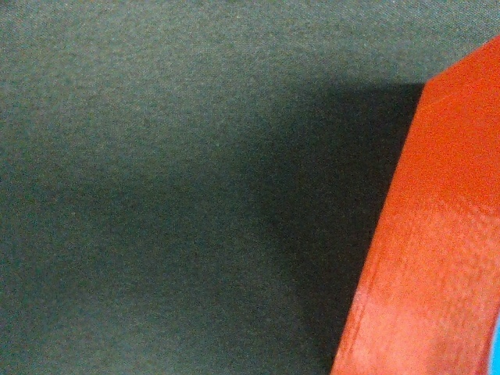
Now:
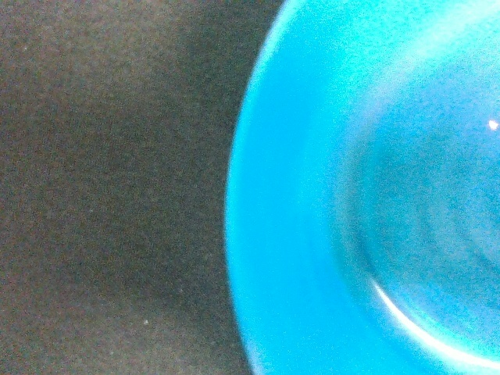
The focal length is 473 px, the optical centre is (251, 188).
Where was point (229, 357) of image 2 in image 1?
out of view
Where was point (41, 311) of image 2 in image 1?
out of view
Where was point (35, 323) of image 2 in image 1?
out of view
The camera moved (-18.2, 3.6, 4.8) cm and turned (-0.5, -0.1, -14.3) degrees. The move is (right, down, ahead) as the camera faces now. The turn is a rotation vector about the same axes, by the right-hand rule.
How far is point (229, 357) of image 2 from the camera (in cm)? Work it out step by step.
In image 1: out of view, so can't triangulate
Depth by eye ≈ 10.9 cm
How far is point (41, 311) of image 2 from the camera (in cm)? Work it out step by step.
In image 1: out of view, so can't triangulate
Depth by eye ≈ 11.0 cm
